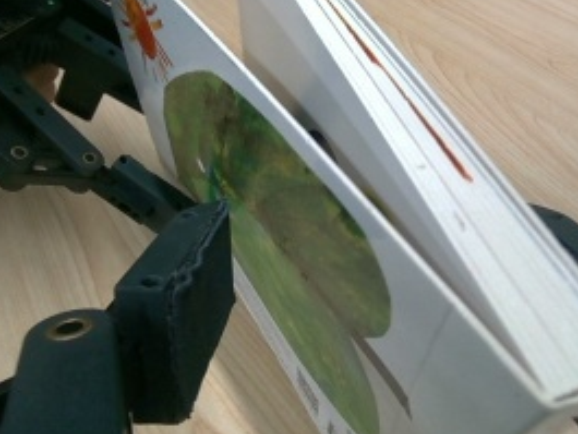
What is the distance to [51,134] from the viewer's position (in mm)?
168

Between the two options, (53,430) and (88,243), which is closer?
(53,430)

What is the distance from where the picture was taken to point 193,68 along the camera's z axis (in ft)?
0.450

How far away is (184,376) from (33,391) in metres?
0.022

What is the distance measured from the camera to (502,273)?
0.068 metres

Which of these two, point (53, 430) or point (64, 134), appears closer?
point (53, 430)

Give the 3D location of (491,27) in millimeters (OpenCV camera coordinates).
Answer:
(143, -134, 318)

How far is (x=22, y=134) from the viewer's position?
16.9cm

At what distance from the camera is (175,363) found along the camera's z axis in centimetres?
7.1

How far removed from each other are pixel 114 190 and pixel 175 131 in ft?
0.113

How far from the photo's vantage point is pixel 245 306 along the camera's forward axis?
0.208 metres

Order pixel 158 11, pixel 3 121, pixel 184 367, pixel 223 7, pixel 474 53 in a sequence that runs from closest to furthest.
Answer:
pixel 184 367
pixel 158 11
pixel 3 121
pixel 474 53
pixel 223 7

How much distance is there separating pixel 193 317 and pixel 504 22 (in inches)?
13.16

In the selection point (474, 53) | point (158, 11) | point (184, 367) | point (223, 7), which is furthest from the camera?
point (223, 7)

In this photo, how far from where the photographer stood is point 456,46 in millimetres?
308

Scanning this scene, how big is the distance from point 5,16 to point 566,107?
0.277m

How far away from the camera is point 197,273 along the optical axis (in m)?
0.076

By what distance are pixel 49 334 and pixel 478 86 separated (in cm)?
27.9

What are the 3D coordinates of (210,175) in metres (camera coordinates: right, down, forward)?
(-0.026, -0.014, 0.160)

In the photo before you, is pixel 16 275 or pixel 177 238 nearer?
pixel 177 238

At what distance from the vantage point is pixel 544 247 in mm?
72

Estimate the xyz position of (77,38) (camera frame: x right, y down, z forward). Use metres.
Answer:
(-0.086, -0.073, 0.198)
